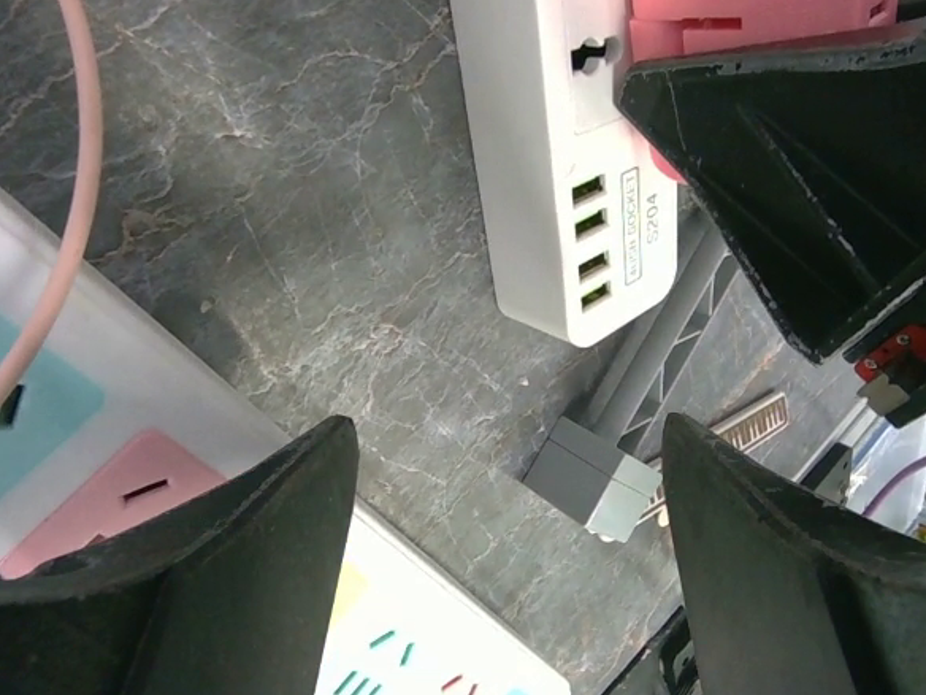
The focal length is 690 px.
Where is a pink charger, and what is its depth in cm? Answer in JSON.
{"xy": [712, 5], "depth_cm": 14.5}
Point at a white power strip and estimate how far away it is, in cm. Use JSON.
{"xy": [576, 192], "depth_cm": 17.6}
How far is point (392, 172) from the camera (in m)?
0.170
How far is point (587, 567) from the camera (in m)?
0.302
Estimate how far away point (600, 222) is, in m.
0.185
